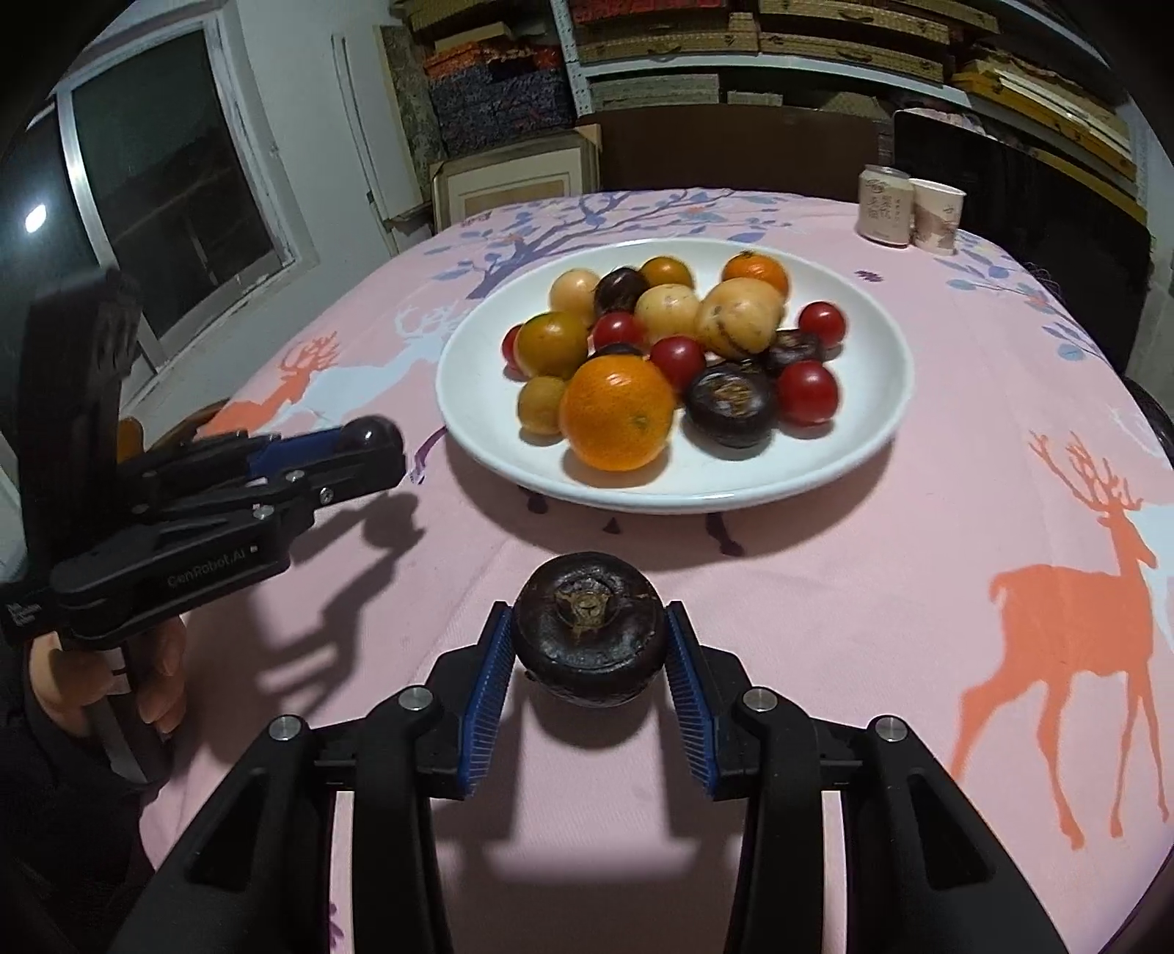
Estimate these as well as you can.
To grasp the rough dark fruit at (591, 635), the gripper must open about 0.04 meters.
Along the camera's viewing axis, the worktop at (954, 588) is 0.13 meters out.
Seen from the camera, the rough dark fruit at (591, 635) lies at a depth of 0.11 meters.
